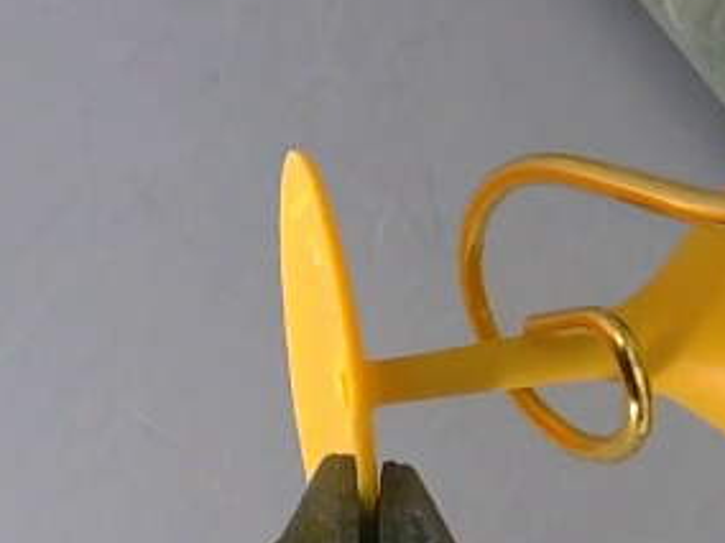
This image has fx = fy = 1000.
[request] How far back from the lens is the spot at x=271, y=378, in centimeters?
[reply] Relative to the camera, the spot at x=271, y=378 sits at a depth of 39.6 cm.
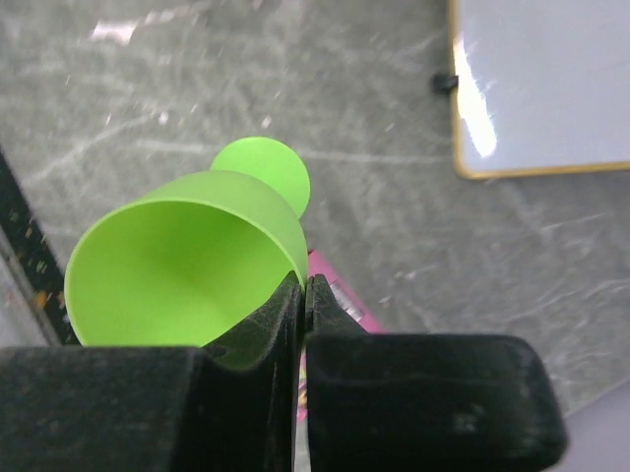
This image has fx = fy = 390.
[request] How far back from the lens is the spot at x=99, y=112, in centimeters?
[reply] Relative to the camera, the spot at x=99, y=112 sits at a depth of 34.1 cm.
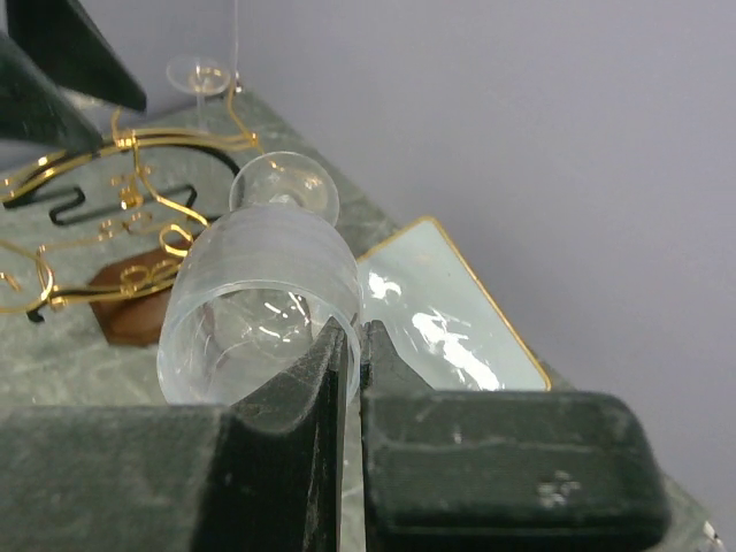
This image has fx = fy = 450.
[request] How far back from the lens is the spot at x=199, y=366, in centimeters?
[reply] Relative to the camera, the spot at x=199, y=366 sits at a depth of 15.8 cm.
